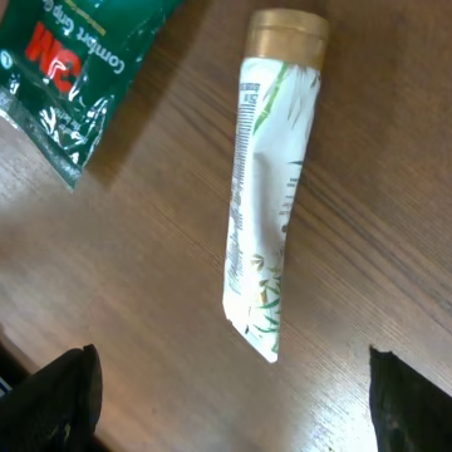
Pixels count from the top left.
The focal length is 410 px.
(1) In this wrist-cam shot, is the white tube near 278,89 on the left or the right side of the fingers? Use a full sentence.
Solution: In this image, the white tube near 278,89 sits on the gripper's right.
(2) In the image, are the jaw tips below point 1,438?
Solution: No.
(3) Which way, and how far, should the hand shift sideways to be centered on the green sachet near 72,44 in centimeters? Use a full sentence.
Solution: Centering the tool tip on the green sachet calls for a sideways translation of 11.4 centimeters left.
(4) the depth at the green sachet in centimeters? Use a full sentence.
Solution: The distance between the camera and the green sachet comes out to 29.6 centimeters.
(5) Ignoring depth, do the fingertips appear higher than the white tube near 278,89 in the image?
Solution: No.
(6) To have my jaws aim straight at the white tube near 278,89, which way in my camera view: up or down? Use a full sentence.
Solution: In the camera picture, the jaws need to travel toward the white tube near 278,89 by going up.
